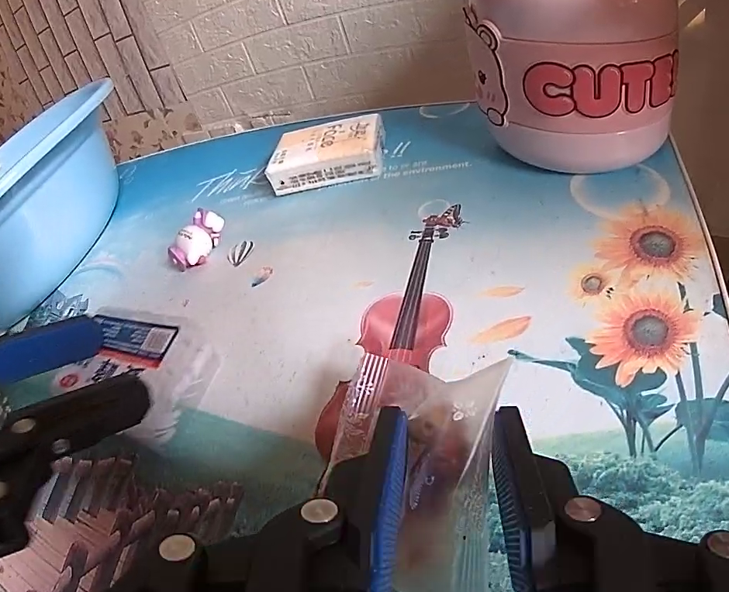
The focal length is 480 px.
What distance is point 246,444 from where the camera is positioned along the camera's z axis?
16.4cm

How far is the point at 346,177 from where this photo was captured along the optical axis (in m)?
0.258

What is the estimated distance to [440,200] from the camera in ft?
0.749

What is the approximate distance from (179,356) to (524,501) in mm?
174

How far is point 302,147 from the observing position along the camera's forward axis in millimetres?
260

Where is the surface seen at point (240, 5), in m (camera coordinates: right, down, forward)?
(-0.233, -0.488, 0.686)

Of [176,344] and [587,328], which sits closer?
[587,328]

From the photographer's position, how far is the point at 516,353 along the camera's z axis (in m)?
0.157

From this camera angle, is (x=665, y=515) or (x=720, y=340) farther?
(x=720, y=340)

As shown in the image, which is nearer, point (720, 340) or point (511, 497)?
point (511, 497)

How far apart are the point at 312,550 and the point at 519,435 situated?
5.3 cm

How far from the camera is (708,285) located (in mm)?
147

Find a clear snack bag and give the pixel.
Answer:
[445, 445]

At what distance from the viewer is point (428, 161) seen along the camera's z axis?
25.6 cm

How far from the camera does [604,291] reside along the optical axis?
162mm

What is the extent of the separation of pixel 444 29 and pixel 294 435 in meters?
0.647

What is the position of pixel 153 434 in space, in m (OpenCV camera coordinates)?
(-0.091, 0.057, 0.181)

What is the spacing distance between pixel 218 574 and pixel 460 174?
216mm
